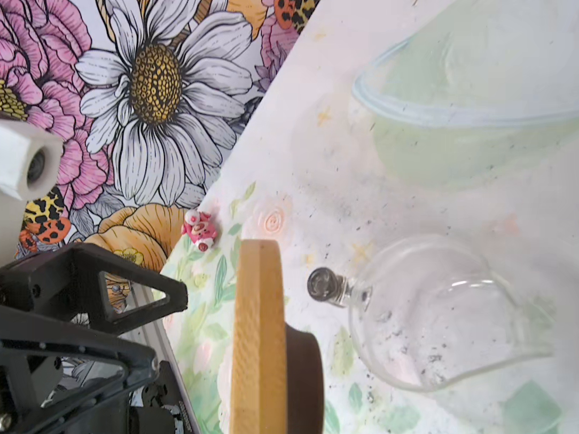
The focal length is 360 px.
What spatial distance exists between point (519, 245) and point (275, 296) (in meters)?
0.241

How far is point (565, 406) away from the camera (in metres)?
0.215

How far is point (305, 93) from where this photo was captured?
50.6 centimetres

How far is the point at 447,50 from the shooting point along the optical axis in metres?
0.377

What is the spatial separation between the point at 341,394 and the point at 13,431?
0.799ft

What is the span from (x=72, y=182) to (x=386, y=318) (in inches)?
19.42

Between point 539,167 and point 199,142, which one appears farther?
point 199,142

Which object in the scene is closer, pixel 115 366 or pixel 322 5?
pixel 115 366

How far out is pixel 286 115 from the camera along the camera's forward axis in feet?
1.698

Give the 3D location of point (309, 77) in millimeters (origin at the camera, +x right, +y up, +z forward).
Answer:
(23, 168, 511)

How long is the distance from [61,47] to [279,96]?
11.54 inches

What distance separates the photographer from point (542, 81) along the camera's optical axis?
306 mm

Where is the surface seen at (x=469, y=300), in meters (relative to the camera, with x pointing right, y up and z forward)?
(0.130, -0.060, 0.272)

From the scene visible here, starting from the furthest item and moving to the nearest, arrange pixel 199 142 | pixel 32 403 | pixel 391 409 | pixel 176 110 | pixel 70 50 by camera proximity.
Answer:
pixel 199 142
pixel 176 110
pixel 70 50
pixel 391 409
pixel 32 403

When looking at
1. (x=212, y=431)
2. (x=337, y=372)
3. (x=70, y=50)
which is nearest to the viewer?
(x=337, y=372)

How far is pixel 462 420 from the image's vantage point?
0.793 ft

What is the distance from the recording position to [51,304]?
0.669ft

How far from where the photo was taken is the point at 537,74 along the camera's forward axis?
0.311m

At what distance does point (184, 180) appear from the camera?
627 mm

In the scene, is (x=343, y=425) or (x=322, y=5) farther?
(x=322, y=5)

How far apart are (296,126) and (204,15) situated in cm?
21.7

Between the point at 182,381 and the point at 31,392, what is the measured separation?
33.3 cm

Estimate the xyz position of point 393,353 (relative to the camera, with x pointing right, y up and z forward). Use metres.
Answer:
(0.083, -0.106, 0.290)
